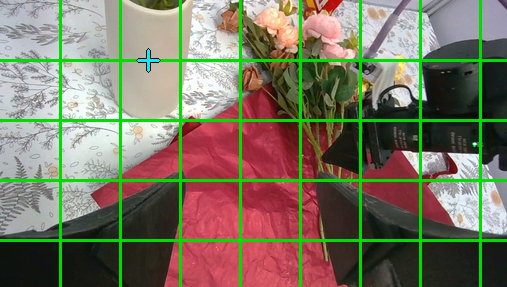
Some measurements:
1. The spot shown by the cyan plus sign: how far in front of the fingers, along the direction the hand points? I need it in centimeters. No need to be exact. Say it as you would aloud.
Sixteen centimetres.
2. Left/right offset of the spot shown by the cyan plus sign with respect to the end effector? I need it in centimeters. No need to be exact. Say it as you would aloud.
Eleven centimetres left.
